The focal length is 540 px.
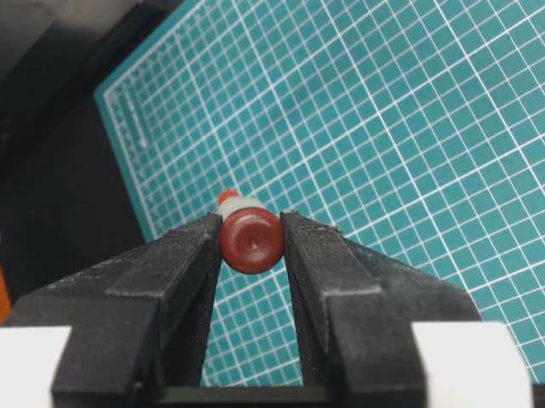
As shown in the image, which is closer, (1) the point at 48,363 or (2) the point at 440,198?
(1) the point at 48,363

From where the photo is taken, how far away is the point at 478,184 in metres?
0.251

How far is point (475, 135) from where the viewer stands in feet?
0.826

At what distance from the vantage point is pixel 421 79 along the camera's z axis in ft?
0.875

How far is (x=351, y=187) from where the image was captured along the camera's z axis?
11.35 inches

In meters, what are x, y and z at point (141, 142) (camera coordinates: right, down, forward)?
(-0.085, -0.041, 0.383)

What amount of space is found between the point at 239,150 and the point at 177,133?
0.055 metres

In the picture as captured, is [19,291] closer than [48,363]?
No

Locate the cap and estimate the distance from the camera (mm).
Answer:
(251,240), 149 mm

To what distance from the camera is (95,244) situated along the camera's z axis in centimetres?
41.2

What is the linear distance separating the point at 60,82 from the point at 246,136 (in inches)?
7.16

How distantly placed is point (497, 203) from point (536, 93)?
0.051 meters

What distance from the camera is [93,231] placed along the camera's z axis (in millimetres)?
414

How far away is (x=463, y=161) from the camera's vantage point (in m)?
0.255

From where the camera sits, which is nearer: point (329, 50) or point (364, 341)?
point (364, 341)

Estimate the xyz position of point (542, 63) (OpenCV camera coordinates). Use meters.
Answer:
(0.123, -0.060, 0.236)

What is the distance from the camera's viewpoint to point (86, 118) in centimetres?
42.0

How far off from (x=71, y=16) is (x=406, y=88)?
0.844 ft
